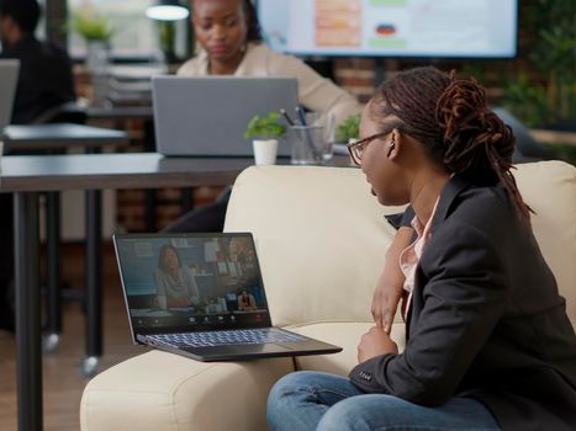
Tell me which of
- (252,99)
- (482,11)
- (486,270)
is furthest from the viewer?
(482,11)

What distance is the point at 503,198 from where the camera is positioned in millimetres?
2264

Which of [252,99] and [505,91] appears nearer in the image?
[252,99]

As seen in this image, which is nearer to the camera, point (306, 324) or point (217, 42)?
point (306, 324)

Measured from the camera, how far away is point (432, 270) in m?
2.21

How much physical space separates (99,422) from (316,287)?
1.99 ft

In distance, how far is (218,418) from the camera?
2458mm

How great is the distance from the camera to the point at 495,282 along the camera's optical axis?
7.14ft

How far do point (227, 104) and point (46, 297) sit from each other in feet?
7.26

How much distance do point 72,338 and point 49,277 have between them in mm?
323

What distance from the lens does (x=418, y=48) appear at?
595 centimetres

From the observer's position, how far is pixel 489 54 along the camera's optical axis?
5.95m

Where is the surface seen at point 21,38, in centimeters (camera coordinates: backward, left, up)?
(-598, 115, 76)

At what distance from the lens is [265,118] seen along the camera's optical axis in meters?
3.85

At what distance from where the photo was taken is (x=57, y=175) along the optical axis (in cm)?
349

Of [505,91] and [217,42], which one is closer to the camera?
[217,42]

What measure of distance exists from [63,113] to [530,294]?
3887mm

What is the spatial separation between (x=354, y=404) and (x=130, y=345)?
3.21m

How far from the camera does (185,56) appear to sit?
735cm

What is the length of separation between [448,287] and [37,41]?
4101mm

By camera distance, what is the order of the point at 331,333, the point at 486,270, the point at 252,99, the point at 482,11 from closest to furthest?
the point at 486,270
the point at 331,333
the point at 252,99
the point at 482,11

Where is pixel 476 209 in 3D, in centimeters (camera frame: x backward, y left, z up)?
(-222, -30, 1)

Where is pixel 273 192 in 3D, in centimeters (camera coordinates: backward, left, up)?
(-299, 3, 5)
